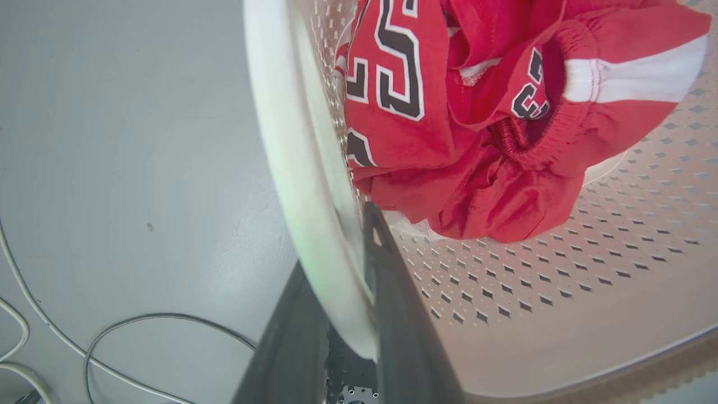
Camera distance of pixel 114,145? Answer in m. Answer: 0.386 m
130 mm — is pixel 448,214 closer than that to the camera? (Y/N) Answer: N
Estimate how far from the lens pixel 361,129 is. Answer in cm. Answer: 18.2 cm
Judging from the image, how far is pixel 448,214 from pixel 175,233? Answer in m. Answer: 0.389 m
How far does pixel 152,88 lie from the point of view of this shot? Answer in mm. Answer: 375 mm
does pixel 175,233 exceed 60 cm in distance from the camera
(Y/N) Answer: N
